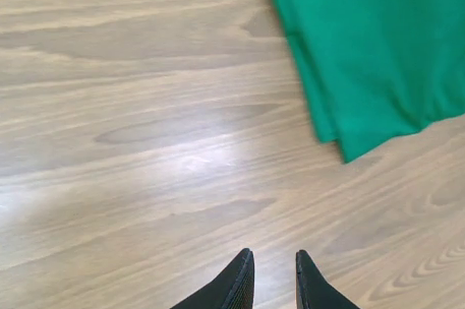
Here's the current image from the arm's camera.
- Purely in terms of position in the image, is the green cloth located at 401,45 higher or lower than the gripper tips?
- higher
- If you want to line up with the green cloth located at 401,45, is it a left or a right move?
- right
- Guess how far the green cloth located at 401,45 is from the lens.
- 0.372 m
